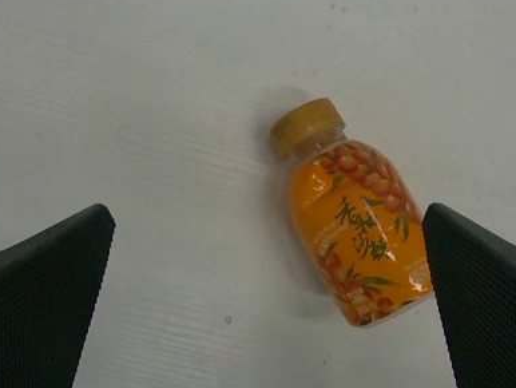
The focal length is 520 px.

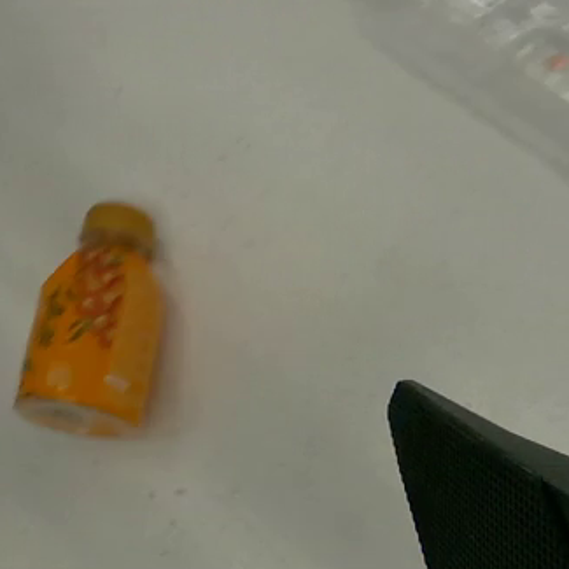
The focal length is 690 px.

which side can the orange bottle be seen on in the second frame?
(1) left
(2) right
1
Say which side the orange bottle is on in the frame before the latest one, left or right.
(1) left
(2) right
2
